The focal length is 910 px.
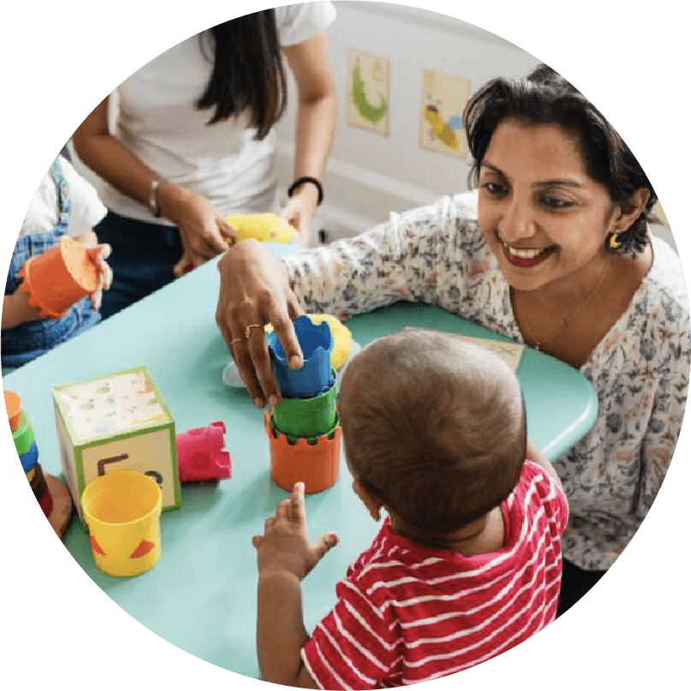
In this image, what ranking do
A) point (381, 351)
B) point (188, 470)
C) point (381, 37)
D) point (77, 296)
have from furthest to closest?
point (381, 37), point (77, 296), point (188, 470), point (381, 351)

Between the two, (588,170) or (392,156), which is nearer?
(588,170)

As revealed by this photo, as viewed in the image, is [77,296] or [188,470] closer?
[188,470]

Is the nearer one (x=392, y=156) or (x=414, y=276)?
(x=414, y=276)

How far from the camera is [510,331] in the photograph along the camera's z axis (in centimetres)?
100

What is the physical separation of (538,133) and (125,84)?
0.68 meters

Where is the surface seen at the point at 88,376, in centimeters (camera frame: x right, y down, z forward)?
(-25, 3, 90)

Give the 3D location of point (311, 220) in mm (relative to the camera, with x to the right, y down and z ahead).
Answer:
(-52, -188, 1365)

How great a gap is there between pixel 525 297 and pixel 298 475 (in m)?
0.38

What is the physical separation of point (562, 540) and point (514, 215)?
441mm

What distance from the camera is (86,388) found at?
75cm

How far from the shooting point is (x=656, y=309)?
3.03 ft

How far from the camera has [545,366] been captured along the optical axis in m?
0.93

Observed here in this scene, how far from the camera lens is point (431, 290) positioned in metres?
1.03

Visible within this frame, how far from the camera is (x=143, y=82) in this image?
1.29m

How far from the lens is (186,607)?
0.67m

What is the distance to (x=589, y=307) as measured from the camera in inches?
38.7

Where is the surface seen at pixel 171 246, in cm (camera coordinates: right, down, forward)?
(-26, -15, 133)

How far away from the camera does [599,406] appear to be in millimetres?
986

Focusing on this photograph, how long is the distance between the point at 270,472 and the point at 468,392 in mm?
286

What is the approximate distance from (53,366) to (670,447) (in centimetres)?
65

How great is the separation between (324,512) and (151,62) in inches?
31.0

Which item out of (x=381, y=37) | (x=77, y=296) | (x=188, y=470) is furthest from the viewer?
(x=381, y=37)
